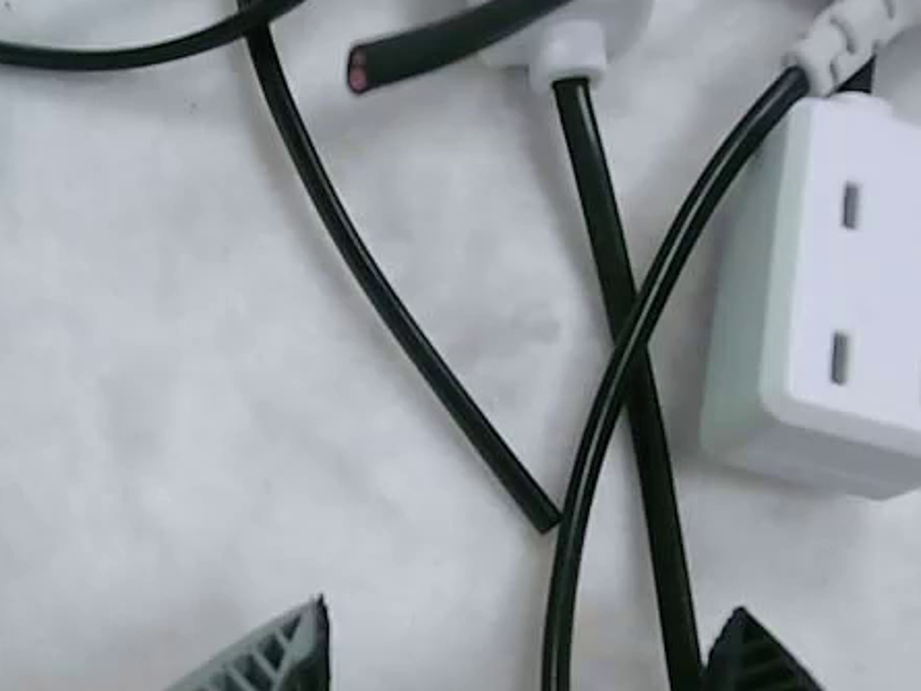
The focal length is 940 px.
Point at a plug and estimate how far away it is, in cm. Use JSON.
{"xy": [849, 342], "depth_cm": 11.2}
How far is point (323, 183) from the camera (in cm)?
13.3
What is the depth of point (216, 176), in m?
0.14
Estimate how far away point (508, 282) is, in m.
0.13
